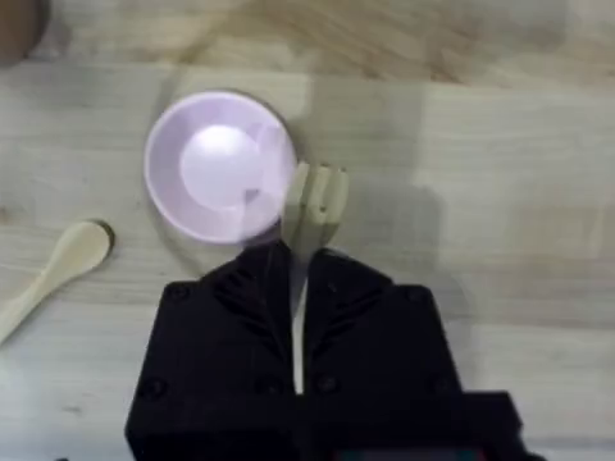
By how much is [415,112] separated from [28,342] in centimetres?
26.3

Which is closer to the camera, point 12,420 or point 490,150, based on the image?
point 490,150

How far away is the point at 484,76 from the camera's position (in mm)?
245

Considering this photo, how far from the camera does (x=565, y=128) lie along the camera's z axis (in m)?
0.256

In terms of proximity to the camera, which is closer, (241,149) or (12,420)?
(241,149)

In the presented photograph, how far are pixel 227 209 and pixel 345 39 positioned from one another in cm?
10.7

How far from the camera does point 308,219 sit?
205mm

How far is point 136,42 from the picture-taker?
23.1cm

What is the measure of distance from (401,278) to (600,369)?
14.5 cm

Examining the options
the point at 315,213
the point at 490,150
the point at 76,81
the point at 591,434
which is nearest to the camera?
the point at 315,213

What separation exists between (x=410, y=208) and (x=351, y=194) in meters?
0.035

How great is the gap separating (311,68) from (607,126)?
0.534ft

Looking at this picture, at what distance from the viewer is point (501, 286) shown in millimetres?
283

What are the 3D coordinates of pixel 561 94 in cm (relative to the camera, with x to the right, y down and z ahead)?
(13.4, -7.2, 25.0)

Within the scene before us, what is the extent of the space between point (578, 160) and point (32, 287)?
314mm

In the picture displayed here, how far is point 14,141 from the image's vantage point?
9.57 inches

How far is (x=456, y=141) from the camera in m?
0.255

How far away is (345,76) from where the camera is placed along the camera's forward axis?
0.793 feet

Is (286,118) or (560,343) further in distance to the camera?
(560,343)

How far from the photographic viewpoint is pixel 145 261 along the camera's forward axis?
0.876 feet

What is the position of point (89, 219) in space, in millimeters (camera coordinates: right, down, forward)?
(-122, -6, 258)

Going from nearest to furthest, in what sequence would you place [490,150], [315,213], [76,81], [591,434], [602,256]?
[315,213] → [76,81] → [490,150] → [602,256] → [591,434]

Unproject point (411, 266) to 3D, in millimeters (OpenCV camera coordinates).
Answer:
(61, 21, 276)
